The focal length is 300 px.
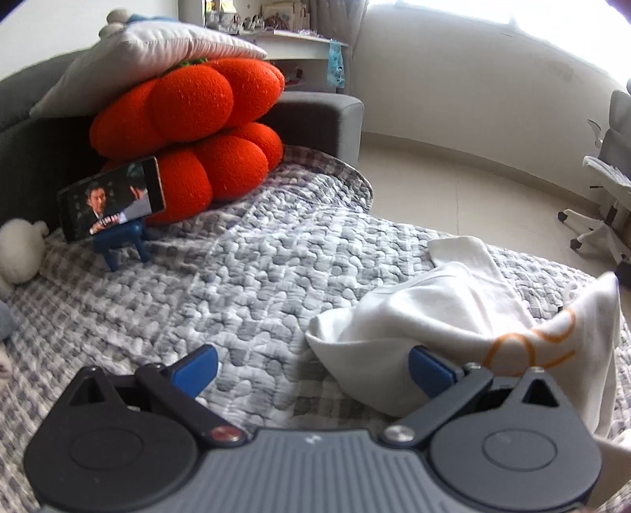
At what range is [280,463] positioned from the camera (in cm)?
4.9

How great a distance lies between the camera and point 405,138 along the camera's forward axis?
1919 millimetres

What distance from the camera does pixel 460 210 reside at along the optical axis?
1.330 metres

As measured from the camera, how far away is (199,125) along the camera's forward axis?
0.382 metres

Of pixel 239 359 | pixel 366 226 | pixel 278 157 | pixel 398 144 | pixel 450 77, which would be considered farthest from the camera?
pixel 398 144

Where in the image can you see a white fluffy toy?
[19,252]

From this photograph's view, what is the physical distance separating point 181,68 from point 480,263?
20.45 inches

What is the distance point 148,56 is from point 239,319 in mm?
391

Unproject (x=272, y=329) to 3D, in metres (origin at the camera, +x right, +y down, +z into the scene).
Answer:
(-0.039, 0.066, 0.260)

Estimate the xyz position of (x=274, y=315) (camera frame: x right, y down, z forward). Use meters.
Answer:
(-0.039, 0.055, 0.272)

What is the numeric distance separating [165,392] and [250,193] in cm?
44.5

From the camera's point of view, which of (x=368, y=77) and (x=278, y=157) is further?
(x=368, y=77)

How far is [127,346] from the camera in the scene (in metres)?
0.256

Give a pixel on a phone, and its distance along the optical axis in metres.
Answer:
[112, 197], 0.325 metres

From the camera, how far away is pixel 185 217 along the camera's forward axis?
0.416 meters

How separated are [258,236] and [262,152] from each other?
19.4cm

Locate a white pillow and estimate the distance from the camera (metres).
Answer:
(150,58), 0.309 metres

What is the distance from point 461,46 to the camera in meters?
1.384

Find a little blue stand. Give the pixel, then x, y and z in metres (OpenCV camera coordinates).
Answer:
[122, 240], at (-0.255, -0.025, 0.332)

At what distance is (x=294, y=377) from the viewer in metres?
0.225

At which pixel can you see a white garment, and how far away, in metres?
(443, 316), 0.160 metres

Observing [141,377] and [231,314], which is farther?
[231,314]
